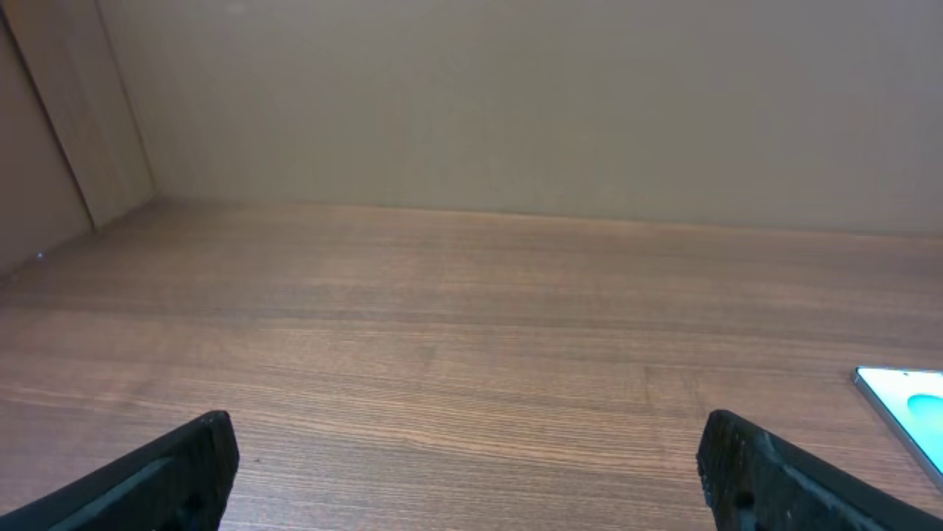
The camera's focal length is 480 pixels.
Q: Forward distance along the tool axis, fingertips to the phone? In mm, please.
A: 196
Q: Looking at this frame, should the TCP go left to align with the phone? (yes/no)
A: no
